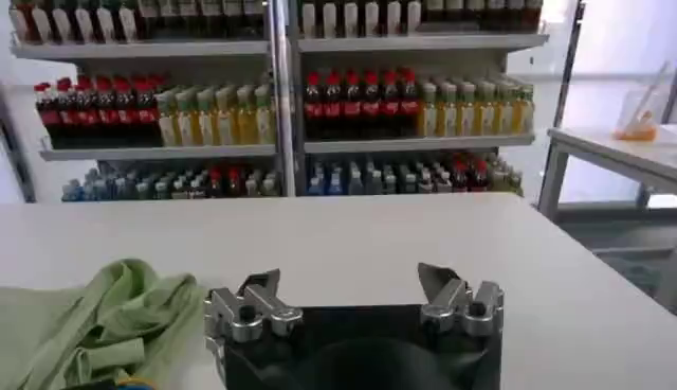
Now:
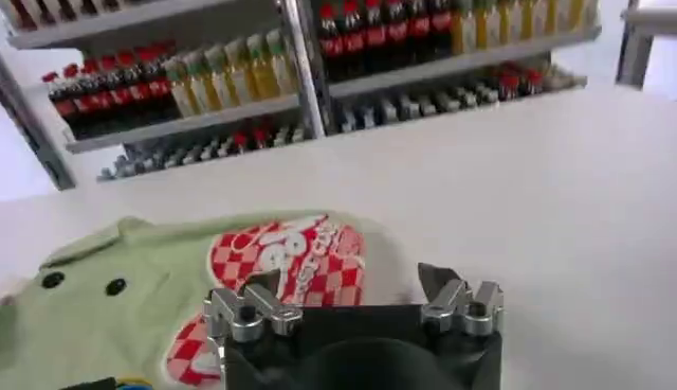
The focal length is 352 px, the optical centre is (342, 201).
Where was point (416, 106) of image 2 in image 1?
[379, 173]
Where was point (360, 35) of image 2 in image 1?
[338, 104]
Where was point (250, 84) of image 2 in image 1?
[233, 128]
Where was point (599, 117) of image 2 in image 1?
[495, 219]
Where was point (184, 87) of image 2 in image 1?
[171, 119]
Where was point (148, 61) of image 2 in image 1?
[142, 91]
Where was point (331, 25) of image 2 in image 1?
[314, 92]
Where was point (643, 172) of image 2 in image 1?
[505, 267]
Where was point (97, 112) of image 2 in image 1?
[81, 127]
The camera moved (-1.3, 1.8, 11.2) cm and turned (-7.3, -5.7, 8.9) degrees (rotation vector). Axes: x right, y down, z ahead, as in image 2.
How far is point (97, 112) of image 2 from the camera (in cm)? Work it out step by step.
Match in image 1: (81, 127)
Lens distortion: small
Corrected for the turn = (81, 127) rotated by (7.3, 5.7, -8.9) degrees = (114, 123)
Disparity in x = 114 − 97 = 17 px
Pixels from centre = 114 − 342 = -228 px
Depth = (focal length × move right − pixels from centre × move ahead) / disparity = (352 × (-1.3) − (-228) × 11.2) / 17 = (-457.6 − (-2553.6)) / 17 = 2096 / 17 = 123.3 cm
